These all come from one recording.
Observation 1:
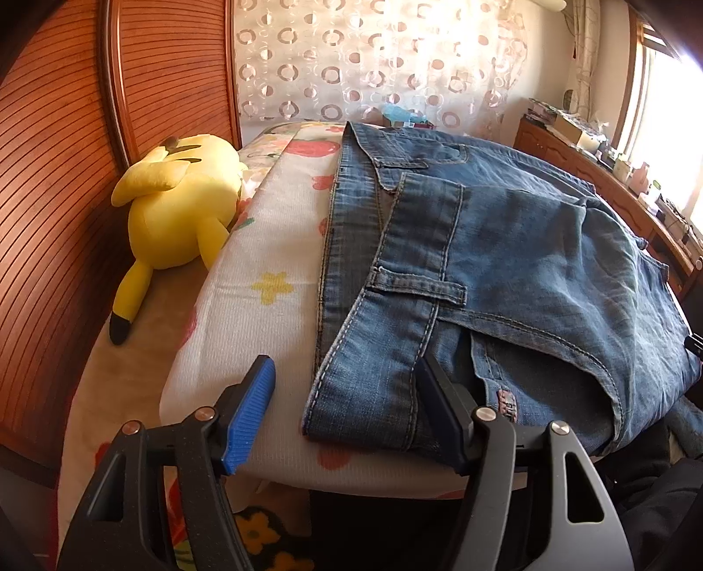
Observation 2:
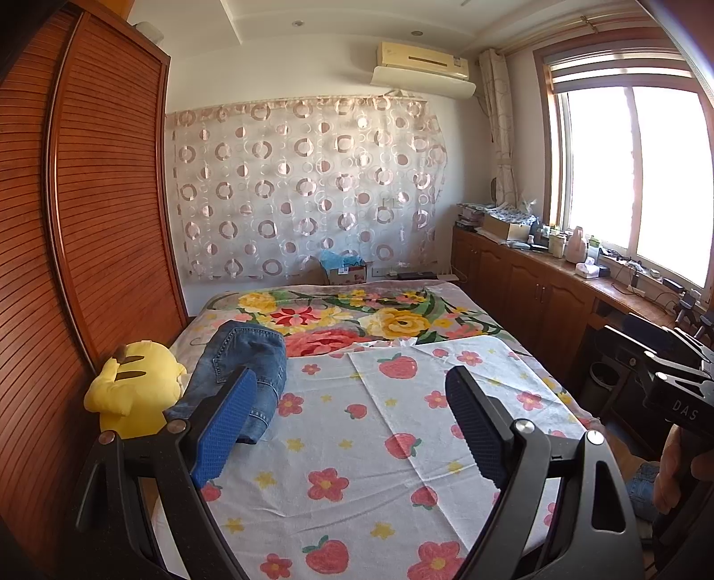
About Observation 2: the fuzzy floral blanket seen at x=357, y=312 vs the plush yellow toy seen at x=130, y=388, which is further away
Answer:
The fuzzy floral blanket.
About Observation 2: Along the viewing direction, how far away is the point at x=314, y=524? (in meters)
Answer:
0.245 metres.
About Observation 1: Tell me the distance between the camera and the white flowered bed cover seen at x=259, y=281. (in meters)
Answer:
0.154 metres.
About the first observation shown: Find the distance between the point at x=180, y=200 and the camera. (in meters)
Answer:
0.362 metres.
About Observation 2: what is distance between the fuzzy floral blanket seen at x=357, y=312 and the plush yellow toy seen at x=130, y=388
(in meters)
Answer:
1.038 metres.
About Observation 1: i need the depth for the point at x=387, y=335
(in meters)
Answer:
0.128 metres.
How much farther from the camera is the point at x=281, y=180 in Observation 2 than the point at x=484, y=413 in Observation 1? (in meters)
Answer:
1.841 metres.
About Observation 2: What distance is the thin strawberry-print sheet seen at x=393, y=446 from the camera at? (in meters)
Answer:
0.359 metres.
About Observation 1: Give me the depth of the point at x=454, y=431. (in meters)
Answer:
0.067 metres.
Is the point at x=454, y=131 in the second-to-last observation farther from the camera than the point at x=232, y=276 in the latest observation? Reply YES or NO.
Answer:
NO.
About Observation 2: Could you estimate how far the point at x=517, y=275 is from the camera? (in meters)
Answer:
1.540 metres.
